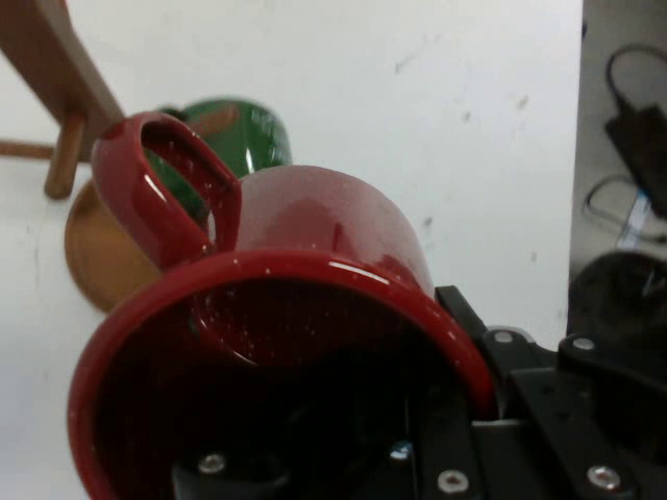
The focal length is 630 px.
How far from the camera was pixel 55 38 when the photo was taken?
0.754 feet

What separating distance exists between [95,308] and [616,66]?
3.362 feet

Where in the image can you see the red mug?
[280, 344]

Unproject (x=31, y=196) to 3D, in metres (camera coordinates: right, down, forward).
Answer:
(-0.223, -0.039, 0.469)

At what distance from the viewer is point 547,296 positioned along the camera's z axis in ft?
1.481

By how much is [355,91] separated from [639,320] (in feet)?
1.865

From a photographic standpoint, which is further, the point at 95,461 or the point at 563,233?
the point at 563,233

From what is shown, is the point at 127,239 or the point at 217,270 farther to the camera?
the point at 127,239

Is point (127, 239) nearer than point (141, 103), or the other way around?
point (127, 239)

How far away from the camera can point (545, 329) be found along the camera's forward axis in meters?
0.444

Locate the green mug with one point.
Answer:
(246, 135)

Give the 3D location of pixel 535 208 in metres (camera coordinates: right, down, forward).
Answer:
(0.150, -0.030, 0.473)

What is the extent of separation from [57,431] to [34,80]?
25.9 cm

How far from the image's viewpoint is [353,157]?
48.4 centimetres

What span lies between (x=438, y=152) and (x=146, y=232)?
37.7 centimetres

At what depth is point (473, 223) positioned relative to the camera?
468 millimetres

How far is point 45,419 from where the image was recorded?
1.374 feet

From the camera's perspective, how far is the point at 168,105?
1.624ft

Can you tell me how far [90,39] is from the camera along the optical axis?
1.686ft
